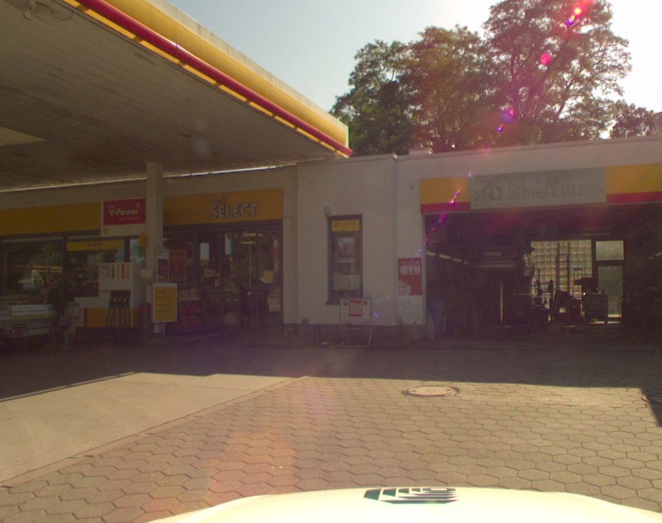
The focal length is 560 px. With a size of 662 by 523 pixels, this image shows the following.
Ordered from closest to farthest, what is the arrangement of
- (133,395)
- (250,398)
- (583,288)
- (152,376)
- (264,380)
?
1. (250,398)
2. (133,395)
3. (264,380)
4. (152,376)
5. (583,288)

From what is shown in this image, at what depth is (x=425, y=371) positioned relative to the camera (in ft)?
29.2

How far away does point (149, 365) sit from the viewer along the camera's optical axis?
10955mm

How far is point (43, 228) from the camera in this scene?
18.7 metres

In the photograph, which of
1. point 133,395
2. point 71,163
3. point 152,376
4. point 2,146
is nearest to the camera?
point 133,395

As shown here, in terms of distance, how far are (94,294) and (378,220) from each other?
9.47 metres

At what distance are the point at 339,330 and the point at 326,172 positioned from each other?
3.98 m

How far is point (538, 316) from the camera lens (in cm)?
1925

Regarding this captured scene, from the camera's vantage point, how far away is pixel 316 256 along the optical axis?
47.4ft

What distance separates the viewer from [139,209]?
15568 mm

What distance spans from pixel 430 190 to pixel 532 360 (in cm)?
539

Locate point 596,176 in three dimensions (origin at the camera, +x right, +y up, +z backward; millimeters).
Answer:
(5961, 1876, -11929)

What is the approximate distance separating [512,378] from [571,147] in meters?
6.58

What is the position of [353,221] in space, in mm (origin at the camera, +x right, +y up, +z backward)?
(633, 974, -14165)

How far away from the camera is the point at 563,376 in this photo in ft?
26.3

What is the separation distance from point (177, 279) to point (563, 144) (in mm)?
11042

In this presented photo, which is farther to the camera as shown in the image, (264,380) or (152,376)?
(152,376)

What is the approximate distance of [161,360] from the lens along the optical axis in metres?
11.5

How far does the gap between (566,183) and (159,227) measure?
10282 mm

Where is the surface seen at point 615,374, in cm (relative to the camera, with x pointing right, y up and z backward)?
(432, -168, -798)

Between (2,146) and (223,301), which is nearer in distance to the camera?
(2,146)

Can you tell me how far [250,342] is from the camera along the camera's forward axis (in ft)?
44.1

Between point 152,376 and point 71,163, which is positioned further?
point 71,163
